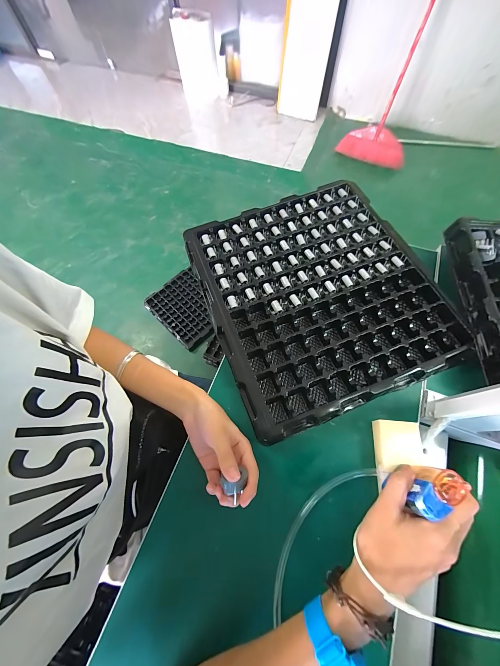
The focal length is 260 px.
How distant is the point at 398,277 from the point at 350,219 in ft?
0.483

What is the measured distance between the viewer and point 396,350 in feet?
1.226

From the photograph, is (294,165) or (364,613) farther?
(294,165)

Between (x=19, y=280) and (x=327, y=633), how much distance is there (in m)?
0.426

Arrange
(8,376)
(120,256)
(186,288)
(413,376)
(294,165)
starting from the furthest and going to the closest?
(294,165) > (120,256) > (186,288) > (413,376) > (8,376)

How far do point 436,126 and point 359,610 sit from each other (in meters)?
2.704

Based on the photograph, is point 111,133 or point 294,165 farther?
point 111,133

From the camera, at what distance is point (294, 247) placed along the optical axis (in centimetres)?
46.2

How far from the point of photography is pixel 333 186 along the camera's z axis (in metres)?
0.507

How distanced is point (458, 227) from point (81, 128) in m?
2.713

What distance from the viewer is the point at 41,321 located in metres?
0.263

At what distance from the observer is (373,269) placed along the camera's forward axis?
1.454ft

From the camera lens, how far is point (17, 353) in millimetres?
219

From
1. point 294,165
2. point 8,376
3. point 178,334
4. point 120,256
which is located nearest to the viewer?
point 8,376

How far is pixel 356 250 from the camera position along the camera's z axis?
453mm

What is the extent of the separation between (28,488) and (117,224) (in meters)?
1.781

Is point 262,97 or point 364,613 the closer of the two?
point 364,613

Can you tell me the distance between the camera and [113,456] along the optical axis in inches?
10.98

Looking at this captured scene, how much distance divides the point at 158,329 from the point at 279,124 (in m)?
1.897

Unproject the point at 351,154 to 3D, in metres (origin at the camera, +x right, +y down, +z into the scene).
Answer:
(0.713, -1.261, 1.802)

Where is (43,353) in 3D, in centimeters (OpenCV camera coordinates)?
(-19.3, 2.0, 23.9)

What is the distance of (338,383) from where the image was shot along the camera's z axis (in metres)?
0.379

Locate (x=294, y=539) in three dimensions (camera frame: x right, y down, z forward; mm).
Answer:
(55, 253, 313)
